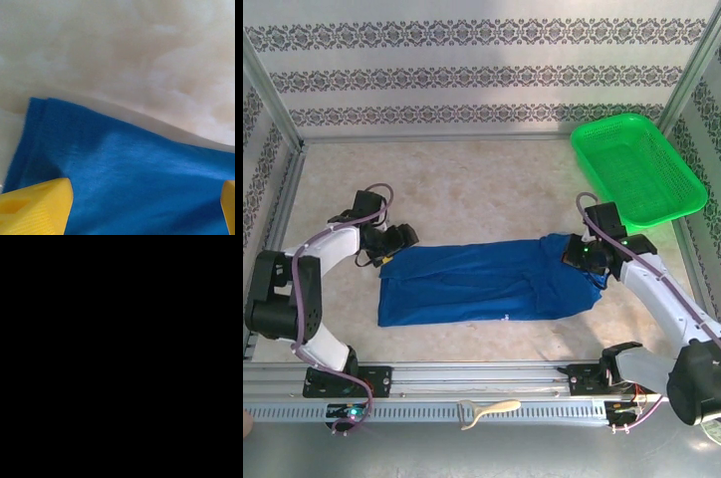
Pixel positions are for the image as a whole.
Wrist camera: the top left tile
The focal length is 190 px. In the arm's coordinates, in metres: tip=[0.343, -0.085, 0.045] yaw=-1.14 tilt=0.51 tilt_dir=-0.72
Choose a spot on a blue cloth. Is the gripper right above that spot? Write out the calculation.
Blue cloth: pixel (139, 181)
Where the gripper would land: (130, 170)
Error right in the image ≈ 0.007 m
Error up in the image ≈ -0.011 m
Image right, in the arm's axes = (cos(yaw), sin(yaw)) = (cos(-1.14), sin(-1.14)) = (0.418, -0.909)
Image up, in the arm's axes = (-sin(yaw), cos(yaw)) = (0.909, 0.418)
Move = error right · image right + error up · image up = 0.007 · (0.418, -0.909) + (-0.011) · (0.909, 0.418) = (-0.007, -0.011) m
Goal = tip + move = (0.343, -0.085) + (-0.007, -0.011) = (0.336, -0.096) m
Distance to move = √((-0.007)² + (-0.011)²) = 0.013 m
Lined up (within 0.02 m)? 0.013 < 0.02, so yes
